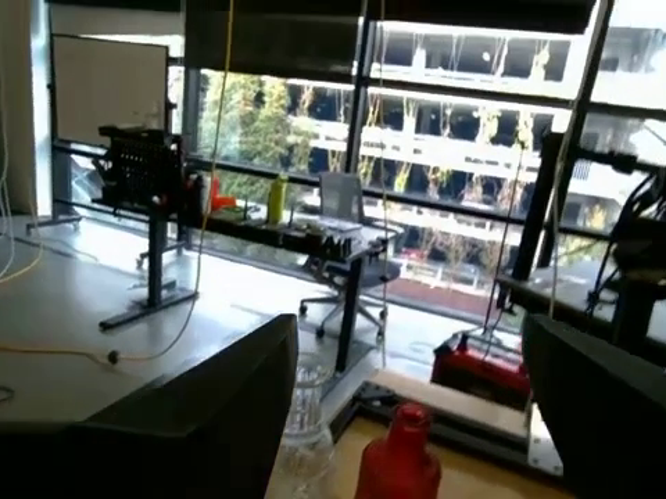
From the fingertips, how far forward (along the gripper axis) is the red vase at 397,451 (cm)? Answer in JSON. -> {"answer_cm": 15.4}
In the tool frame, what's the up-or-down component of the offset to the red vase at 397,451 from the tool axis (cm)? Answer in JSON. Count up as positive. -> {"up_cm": -18.4}
